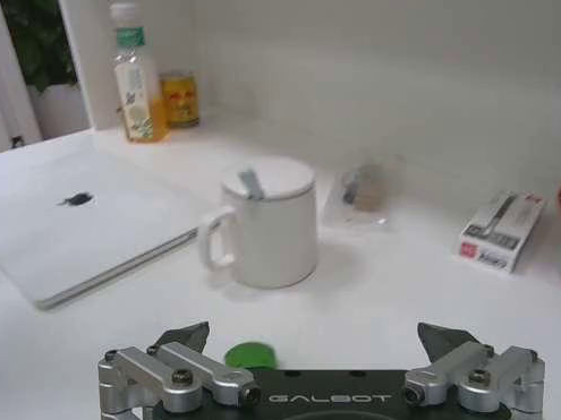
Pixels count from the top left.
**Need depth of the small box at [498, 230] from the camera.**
About 45.0cm

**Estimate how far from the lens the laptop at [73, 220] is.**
About 50.9cm

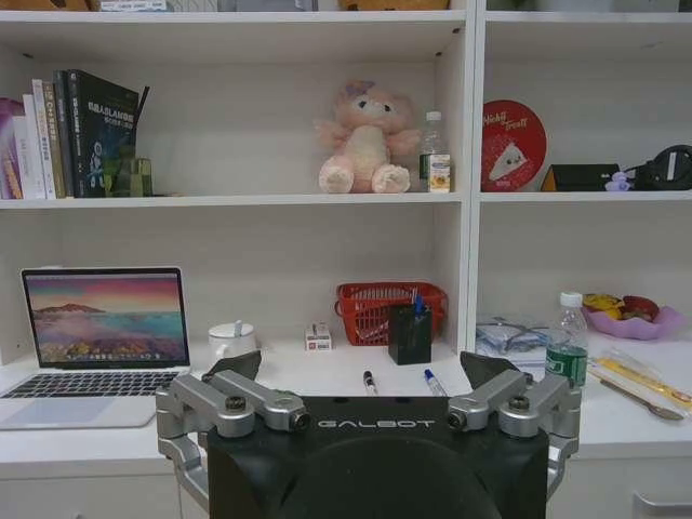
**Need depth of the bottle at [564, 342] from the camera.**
About 69.3cm

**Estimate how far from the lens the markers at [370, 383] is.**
About 77.5cm

